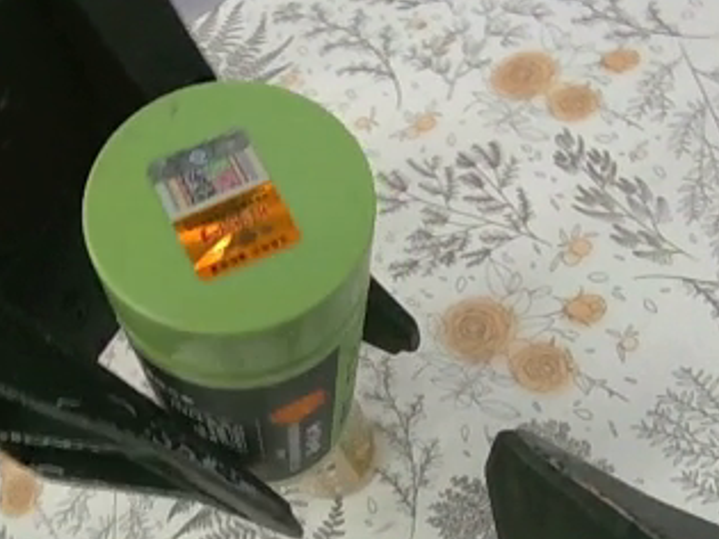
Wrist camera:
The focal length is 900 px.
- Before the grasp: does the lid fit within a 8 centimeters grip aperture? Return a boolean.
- true
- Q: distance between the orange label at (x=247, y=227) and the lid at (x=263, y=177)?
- 1.0 centimeters
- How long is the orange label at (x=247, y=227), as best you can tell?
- 1.8 centimeters
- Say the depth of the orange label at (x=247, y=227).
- 14.4 centimeters
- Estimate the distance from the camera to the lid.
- 14.8 centimeters
